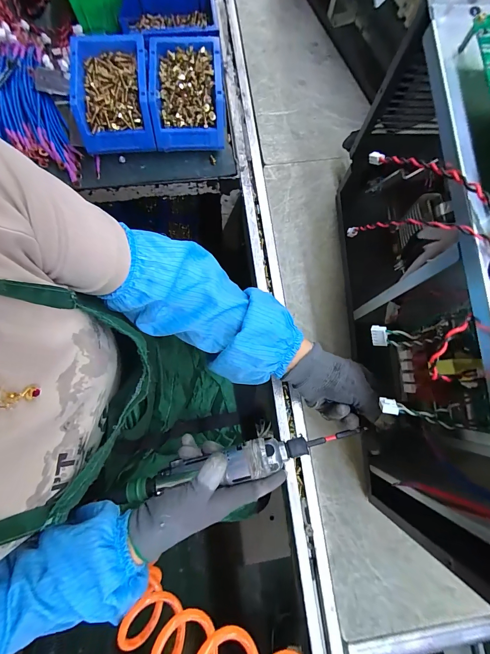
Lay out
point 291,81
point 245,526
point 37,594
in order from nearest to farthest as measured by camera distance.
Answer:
point 37,594 < point 291,81 < point 245,526

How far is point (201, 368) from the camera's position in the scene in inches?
23.43

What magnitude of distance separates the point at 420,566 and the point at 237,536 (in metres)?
0.700

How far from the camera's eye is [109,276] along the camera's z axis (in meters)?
0.261

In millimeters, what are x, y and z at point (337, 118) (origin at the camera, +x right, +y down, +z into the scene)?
(166, -372, 529)

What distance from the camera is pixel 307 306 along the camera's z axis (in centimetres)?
47.0

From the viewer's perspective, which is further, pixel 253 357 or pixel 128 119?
pixel 128 119

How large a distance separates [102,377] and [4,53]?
60.6cm

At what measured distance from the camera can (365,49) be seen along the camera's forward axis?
557mm

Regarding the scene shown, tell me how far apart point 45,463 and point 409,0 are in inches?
29.71

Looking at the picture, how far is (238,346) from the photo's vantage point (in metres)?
0.323

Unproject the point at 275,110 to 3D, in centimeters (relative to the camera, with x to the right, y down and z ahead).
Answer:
(5.5, -38.9, 53.2)

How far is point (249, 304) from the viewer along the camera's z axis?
0.330 m

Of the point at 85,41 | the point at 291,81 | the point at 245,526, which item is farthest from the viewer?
the point at 245,526

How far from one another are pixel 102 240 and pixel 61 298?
0.195 feet

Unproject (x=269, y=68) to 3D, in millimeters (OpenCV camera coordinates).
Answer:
(45, -476, 545)

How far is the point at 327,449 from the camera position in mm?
415

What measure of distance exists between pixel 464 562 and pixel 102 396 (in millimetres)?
333

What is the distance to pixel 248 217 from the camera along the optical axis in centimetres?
48.4

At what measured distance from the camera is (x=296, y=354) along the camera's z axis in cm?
35.0

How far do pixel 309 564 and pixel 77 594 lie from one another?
28.0 cm

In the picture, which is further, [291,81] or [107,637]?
[107,637]
